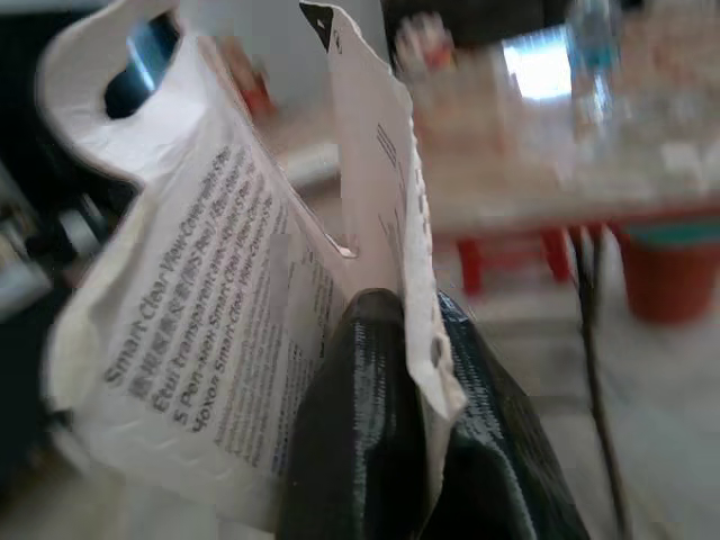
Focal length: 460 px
How far does the point at (567, 173) lie from the point of view of this shot? Answer: about 437 millimeters
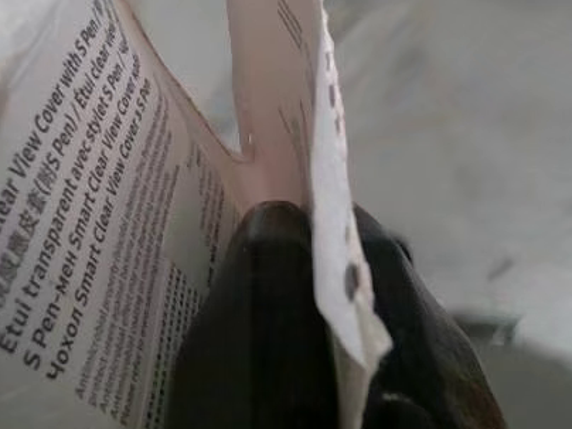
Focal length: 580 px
How far does the point at (157, 364) lie from the point of view of this shot? Answer: about 80 millimeters
